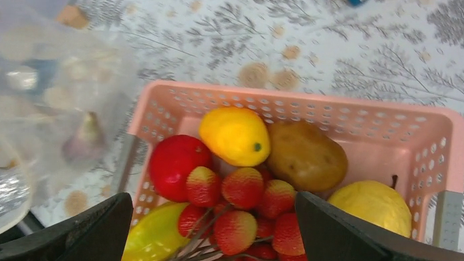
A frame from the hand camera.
So is the red fruit near x=242, y=183 left of the fingers, or right of them? Tell me briefly. Hmm, right.
Along the approach axis only, how far from the fingertips to the red fruit near x=242, y=183? Give it in millimetres. Tell me briefly. About 64 millimetres along the axis.
